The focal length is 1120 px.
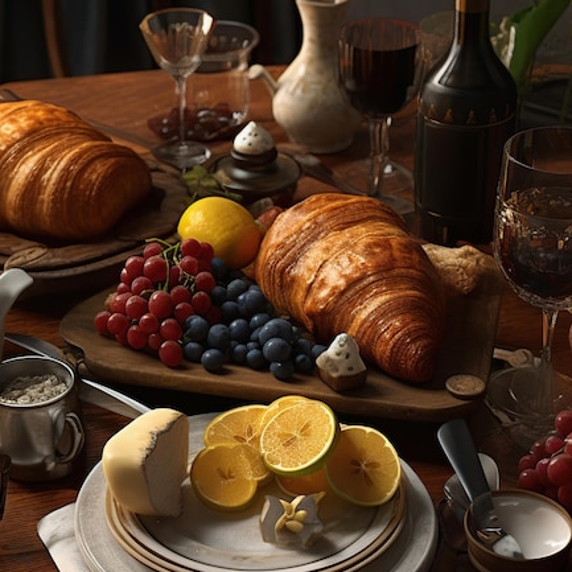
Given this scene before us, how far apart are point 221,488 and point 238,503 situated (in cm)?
3

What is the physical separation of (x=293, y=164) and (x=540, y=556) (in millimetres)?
901

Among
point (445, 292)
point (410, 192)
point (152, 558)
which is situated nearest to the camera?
point (152, 558)

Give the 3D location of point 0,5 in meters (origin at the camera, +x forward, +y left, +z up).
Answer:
(3.09, 0.79, 0.77)

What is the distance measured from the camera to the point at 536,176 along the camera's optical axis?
1248mm

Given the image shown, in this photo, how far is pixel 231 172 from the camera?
5.79 feet

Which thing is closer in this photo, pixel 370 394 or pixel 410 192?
pixel 370 394

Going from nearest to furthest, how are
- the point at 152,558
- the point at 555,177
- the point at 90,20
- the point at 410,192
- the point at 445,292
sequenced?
the point at 152,558, the point at 555,177, the point at 445,292, the point at 410,192, the point at 90,20

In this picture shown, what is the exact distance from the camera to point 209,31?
1.92 metres

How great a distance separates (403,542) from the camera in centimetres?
108

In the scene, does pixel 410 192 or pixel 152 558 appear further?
pixel 410 192

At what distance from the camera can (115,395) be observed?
4.36ft

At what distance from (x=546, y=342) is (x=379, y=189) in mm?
600

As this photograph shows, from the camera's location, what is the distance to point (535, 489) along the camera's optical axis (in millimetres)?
1176

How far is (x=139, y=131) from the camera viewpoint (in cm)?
208

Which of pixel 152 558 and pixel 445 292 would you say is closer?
pixel 152 558

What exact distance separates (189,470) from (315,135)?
3.08ft

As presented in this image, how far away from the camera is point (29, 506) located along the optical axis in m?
1.19

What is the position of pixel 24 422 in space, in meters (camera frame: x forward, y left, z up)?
(1.19, 0.28, -0.15)

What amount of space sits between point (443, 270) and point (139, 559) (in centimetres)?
65

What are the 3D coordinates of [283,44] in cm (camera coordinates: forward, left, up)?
(347, 1, 74)

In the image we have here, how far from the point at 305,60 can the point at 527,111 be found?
423mm

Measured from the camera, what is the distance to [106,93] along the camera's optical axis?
2.27 m
